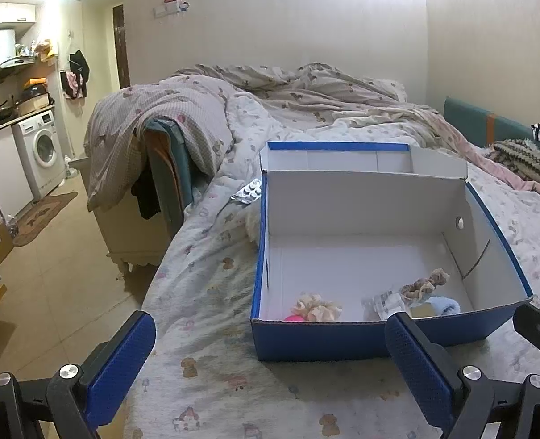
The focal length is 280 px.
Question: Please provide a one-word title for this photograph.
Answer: Bedroom

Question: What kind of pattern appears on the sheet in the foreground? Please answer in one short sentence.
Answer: The pale sheet is printed with small, scattered cartoon-like figures, some of them brown.

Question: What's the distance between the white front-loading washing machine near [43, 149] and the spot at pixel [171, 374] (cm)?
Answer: 302.1 cm

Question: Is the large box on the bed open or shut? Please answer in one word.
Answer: Open

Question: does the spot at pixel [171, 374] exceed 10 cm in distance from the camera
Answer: yes

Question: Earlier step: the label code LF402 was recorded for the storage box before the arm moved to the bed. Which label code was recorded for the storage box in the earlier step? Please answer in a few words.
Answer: Label code LF402

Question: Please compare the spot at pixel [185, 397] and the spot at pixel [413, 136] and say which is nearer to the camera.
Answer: the spot at pixel [185, 397]

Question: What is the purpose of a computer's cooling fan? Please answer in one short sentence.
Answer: A cooling fan moves air through the computer to carry heat away from its components.

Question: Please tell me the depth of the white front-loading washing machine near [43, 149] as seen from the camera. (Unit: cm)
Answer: 208.1 cm

